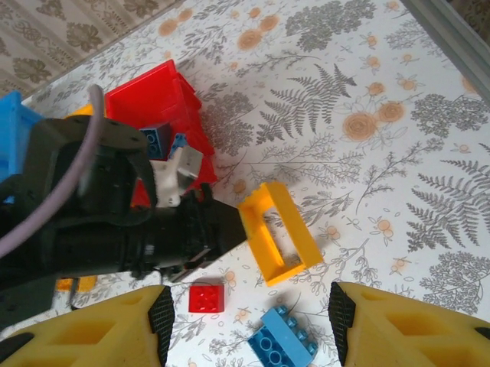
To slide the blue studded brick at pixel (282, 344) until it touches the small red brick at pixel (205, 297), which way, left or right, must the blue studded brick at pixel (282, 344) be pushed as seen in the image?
left

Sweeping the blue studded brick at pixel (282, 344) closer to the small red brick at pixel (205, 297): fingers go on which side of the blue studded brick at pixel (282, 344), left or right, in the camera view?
right

